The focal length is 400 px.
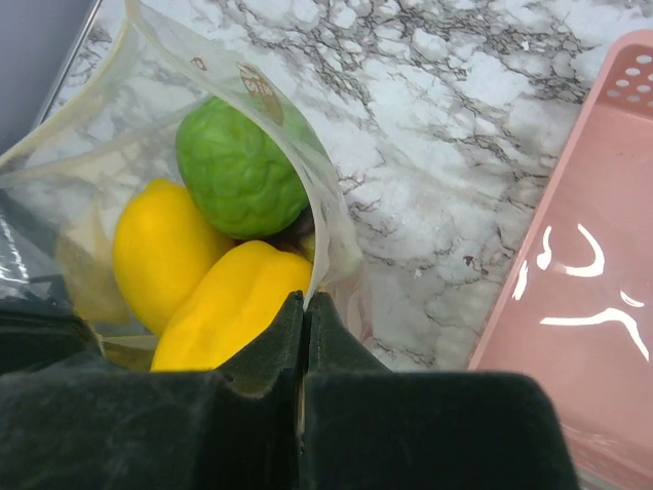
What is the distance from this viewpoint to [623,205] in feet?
1.066

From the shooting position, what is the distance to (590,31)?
34.0 cm

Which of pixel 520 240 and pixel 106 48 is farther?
pixel 106 48

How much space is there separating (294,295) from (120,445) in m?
0.109

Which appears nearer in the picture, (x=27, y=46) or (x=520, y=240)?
(x=520, y=240)

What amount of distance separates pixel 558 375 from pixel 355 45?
0.353 metres

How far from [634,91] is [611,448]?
28.0 centimetres

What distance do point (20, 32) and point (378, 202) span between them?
48.1 centimetres

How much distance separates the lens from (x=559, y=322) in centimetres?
33.3

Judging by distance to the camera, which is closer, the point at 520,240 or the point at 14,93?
the point at 520,240

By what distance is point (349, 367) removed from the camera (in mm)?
78

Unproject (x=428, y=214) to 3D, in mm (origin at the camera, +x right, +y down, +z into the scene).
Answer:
(94, -28, 368)

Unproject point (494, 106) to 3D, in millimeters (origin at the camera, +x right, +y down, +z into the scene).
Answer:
(150, -124, 358)

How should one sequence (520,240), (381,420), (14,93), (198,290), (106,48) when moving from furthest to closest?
(14,93) > (106,48) > (520,240) > (198,290) > (381,420)

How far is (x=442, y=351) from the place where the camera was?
359mm

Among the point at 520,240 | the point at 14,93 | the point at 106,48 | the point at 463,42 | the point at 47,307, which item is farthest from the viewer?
the point at 14,93

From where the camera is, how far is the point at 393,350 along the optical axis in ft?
1.214

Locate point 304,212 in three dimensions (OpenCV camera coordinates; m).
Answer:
(-0.011, -0.016, 0.198)

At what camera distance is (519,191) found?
34.8cm

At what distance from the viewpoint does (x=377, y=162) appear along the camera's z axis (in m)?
0.384

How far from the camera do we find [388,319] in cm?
37.3

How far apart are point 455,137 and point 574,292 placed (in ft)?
0.551

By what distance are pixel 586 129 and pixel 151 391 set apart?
1.308ft
